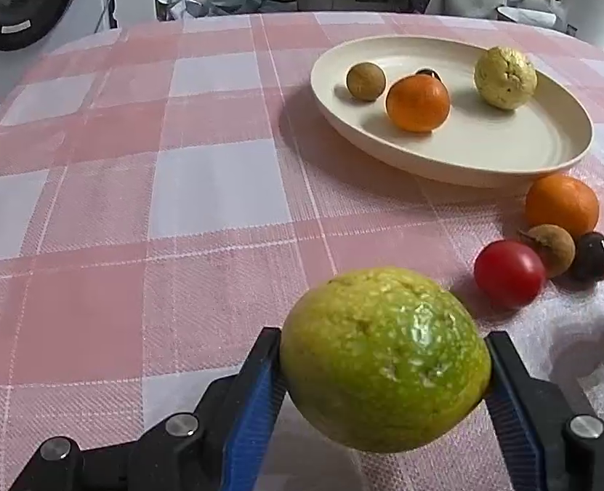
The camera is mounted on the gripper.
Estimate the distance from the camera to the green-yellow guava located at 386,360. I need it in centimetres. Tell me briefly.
9.3 centimeters.
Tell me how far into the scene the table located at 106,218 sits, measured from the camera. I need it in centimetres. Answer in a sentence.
The table located at 106,218 sits about 26.8 centimeters away.
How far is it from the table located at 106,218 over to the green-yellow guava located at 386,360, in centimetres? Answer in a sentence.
I'd say 23.0 centimeters.
